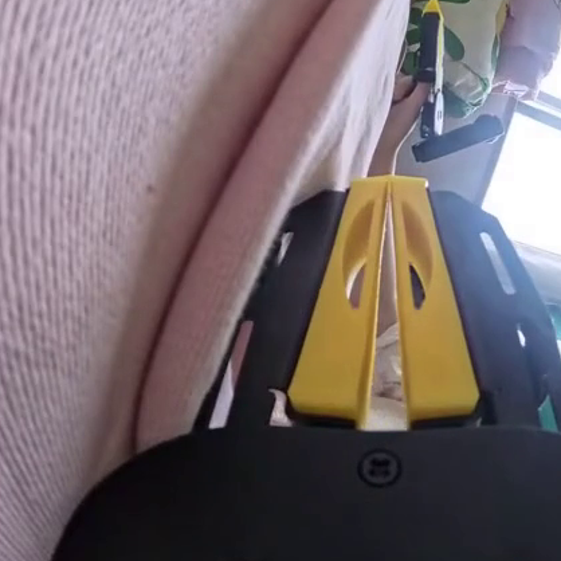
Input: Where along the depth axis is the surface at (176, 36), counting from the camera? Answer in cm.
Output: Looks like 8.2 centimetres.
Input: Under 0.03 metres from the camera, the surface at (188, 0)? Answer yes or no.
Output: No
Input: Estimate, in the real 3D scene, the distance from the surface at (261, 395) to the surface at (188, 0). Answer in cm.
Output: It comes to 9.1 centimetres.
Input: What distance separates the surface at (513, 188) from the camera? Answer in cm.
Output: 152.8 centimetres, roughly.
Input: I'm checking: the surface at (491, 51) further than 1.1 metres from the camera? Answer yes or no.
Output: No
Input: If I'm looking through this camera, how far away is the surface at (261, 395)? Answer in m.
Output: Roughly 0.075 metres.
